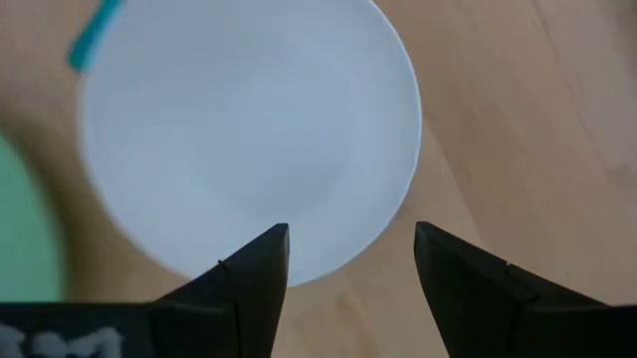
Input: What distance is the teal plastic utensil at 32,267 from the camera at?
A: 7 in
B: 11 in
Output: A: 7 in
